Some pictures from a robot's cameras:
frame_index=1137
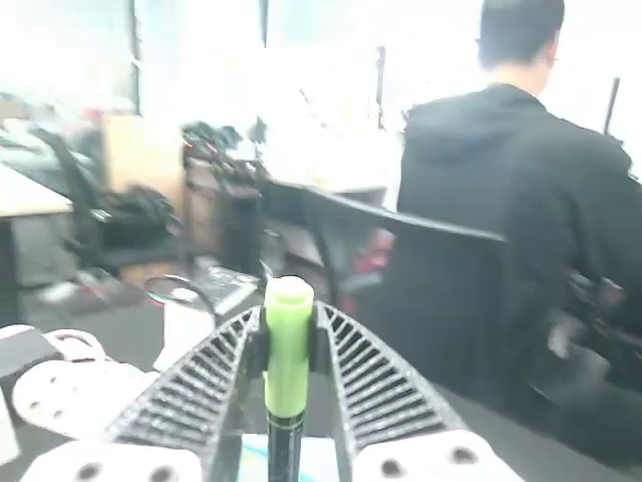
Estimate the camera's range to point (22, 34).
roughly 2.34 m
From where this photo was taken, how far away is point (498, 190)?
roughly 0.73 m
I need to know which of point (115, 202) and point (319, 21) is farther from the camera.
point (319, 21)
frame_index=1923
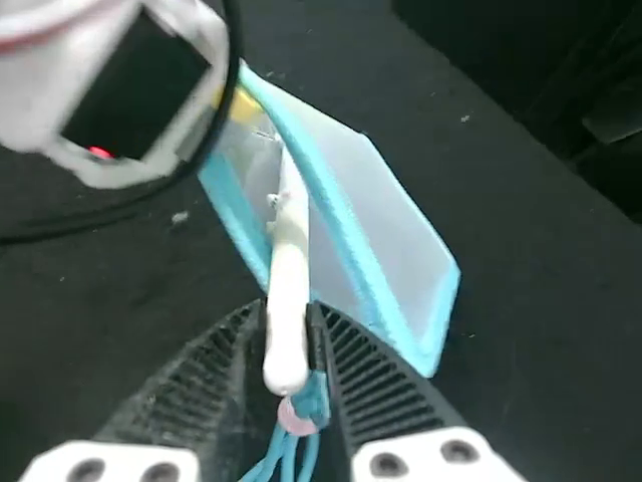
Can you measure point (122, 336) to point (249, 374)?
roughly 0.17 m
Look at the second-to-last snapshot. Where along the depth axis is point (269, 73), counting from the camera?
roughly 3.12 m
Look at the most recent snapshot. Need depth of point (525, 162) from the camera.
roughly 0.40 m
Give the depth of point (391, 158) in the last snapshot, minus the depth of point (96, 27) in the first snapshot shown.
-2.15 m
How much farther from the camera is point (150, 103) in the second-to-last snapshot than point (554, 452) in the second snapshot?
2.50 m
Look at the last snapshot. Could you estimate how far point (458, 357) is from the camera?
roughly 0.29 m
